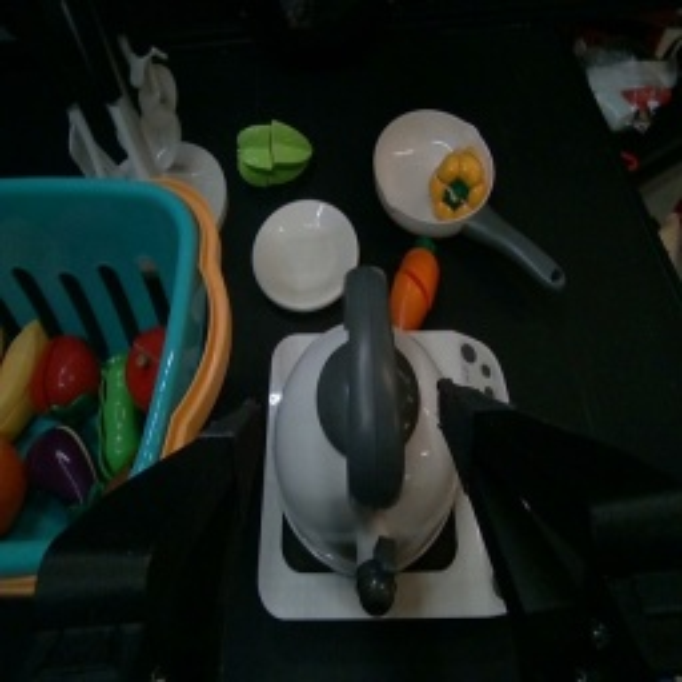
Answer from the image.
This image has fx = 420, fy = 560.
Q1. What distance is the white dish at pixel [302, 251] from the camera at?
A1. The distance from the camera to the white dish at pixel [302, 251] is 0.391 meters.

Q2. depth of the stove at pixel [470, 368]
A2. The camera is separated from the stove at pixel [470, 368] by 0.312 meters.

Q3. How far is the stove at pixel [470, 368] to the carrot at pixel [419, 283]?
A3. Between the stove at pixel [470, 368] and the carrot at pixel [419, 283], the distance is 0.068 meters.

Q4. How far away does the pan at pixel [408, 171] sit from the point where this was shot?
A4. The distance from the camera to the pan at pixel [408, 171] is 0.427 meters.

